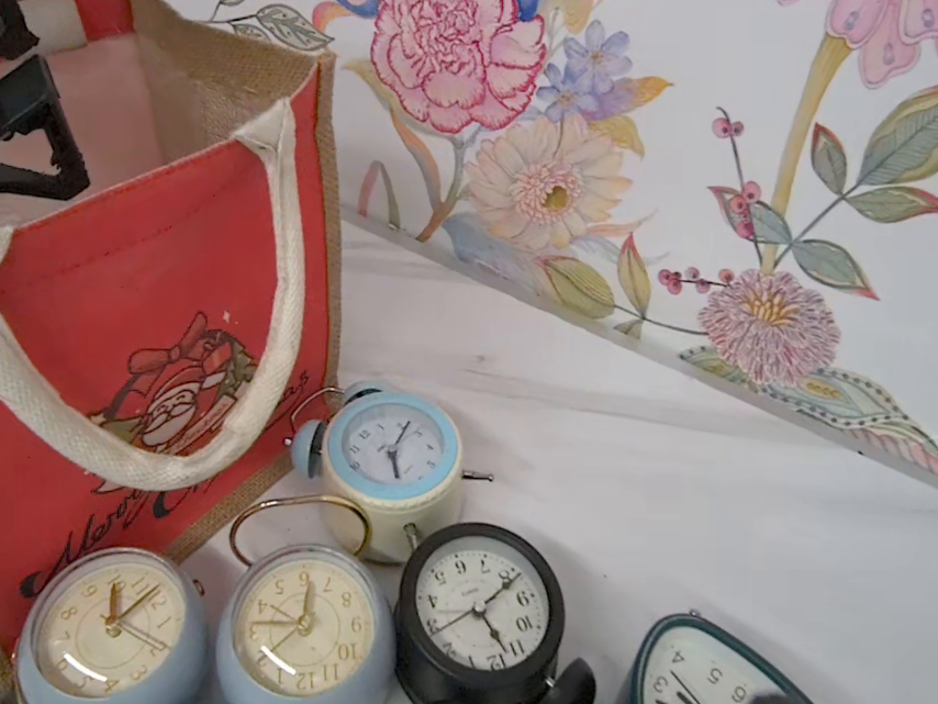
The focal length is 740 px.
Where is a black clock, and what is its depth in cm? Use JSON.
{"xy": [478, 640], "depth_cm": 35.7}
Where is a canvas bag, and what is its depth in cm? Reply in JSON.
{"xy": [45, 393], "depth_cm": 27.4}
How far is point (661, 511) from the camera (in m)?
0.456
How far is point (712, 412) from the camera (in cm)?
51.4
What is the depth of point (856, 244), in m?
0.476
